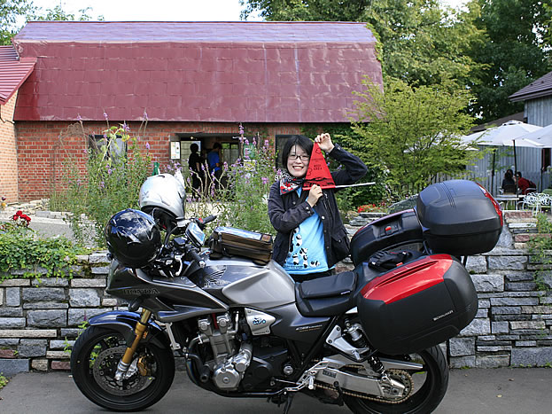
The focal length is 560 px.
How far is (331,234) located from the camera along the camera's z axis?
3.79 m

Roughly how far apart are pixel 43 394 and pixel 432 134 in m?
5.22

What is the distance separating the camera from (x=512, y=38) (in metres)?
31.8

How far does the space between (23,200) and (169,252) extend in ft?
44.4

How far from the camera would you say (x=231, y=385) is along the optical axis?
10.5ft

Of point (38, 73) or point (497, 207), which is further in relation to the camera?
point (38, 73)

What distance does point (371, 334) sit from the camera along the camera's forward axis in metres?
2.99

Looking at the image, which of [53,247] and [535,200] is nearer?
[53,247]

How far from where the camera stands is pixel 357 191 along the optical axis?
12959 millimetres

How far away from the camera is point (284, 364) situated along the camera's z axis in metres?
3.30

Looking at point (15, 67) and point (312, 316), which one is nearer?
point (312, 316)

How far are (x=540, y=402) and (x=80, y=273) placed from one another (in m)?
3.45

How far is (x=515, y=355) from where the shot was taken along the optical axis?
4.50 meters

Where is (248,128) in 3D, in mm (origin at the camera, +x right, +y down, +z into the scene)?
(-740, -2124, 15128)

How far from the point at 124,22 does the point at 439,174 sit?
12974mm

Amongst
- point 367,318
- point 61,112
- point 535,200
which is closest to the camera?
point 367,318

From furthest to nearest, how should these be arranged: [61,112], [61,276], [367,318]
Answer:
[61,112], [61,276], [367,318]

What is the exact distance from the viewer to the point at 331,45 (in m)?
15.9

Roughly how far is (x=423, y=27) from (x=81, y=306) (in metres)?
23.5

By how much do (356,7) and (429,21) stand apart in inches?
139

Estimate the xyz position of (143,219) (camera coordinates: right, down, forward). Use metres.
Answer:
(-0.75, 0.07, 3.17)

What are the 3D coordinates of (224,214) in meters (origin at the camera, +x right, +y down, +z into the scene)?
(-0.50, 0.07, 5.50)

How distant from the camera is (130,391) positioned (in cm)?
362
